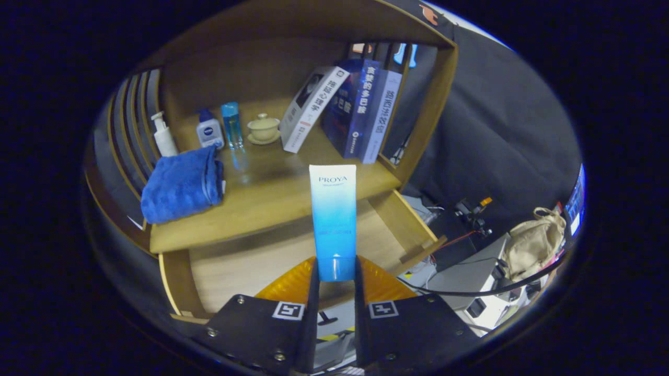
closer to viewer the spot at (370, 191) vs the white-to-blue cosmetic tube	the white-to-blue cosmetic tube
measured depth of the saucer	384 mm
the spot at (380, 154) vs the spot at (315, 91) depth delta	104 mm
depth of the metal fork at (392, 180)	no metal fork in this image
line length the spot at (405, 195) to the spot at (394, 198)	1058 mm
